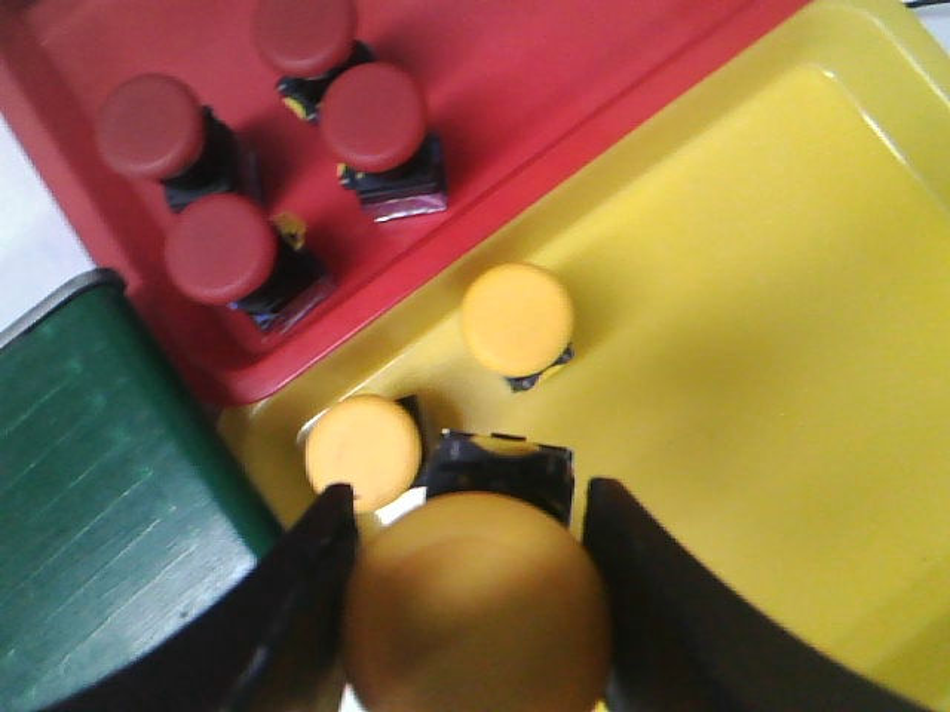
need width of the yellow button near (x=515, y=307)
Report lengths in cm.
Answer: 3.7 cm
